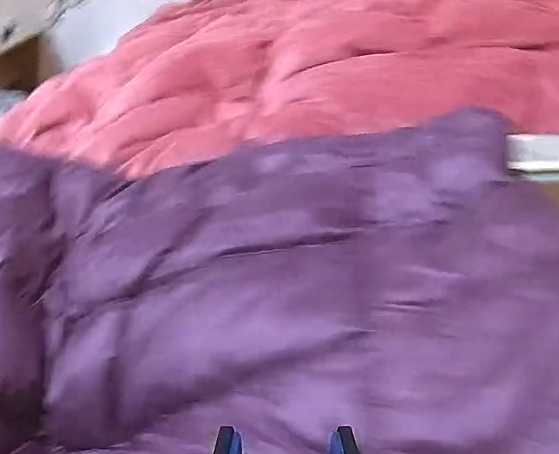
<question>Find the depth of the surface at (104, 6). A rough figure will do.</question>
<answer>about 84 inches</answer>
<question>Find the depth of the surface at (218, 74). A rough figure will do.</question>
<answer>about 29 inches</answer>
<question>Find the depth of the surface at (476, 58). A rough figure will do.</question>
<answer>about 22 inches</answer>
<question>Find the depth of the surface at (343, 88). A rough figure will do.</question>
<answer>about 21 inches</answer>
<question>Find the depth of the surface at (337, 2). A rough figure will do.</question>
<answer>about 40 inches</answer>
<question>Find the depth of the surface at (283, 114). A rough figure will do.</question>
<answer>about 21 inches</answer>
